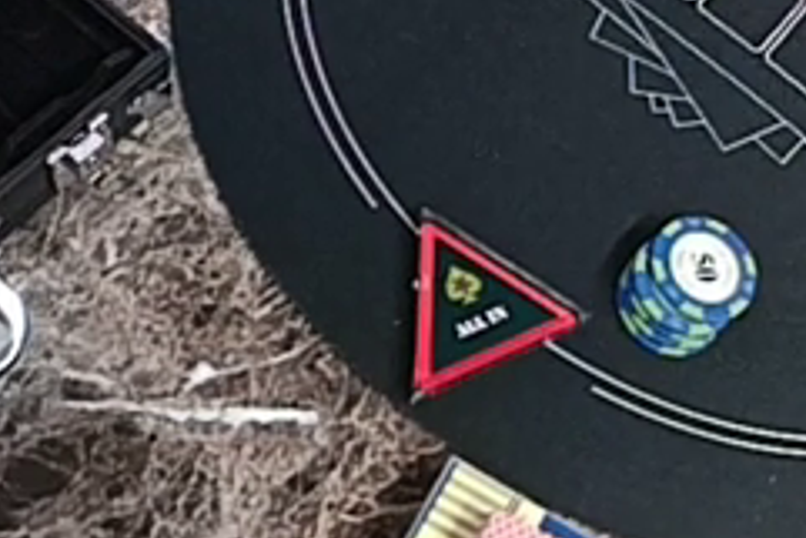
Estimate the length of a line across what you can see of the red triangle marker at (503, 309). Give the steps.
Physical size ≈ 5.6 cm
Edges: (420, 307), (577, 311)
Apparent size = √((577 − 420)² + (311 − 307)²) = 157 px
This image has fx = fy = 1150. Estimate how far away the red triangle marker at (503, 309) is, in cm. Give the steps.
Depth = focal length × physical size / apparent size = 1150 × 5.6 / 157 = 41.0 cm
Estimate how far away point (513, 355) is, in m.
0.387
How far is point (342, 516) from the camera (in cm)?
37.2
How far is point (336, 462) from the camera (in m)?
0.377
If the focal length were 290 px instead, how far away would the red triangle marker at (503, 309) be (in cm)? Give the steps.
Depth = focal length × physical size / apparent size = 290 × 5.6 / 157 = 10.3 cm
